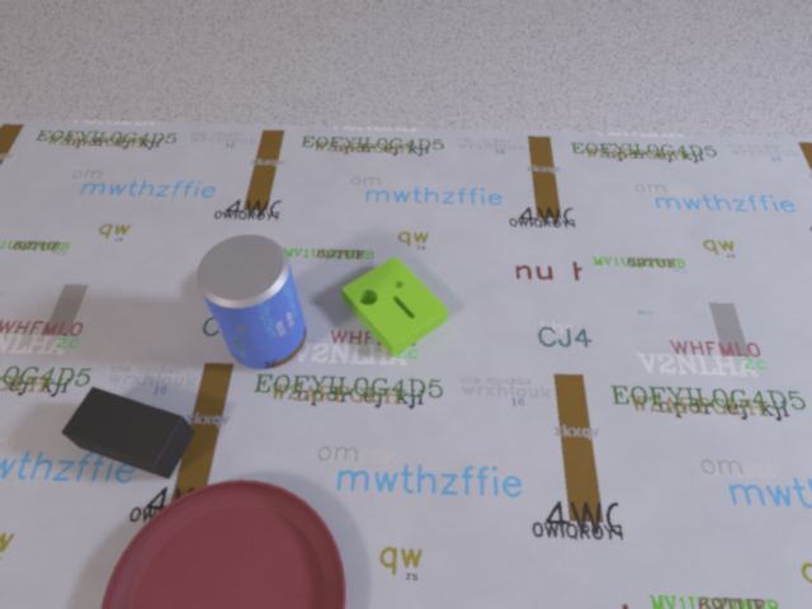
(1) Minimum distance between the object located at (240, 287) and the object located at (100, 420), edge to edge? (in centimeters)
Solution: 7.1
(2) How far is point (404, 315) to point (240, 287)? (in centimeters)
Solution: 15.9
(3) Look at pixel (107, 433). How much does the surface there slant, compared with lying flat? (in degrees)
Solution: 0
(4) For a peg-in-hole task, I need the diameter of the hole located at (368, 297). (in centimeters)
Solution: 1.8
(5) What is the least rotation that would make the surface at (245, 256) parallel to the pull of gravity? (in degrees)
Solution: 90
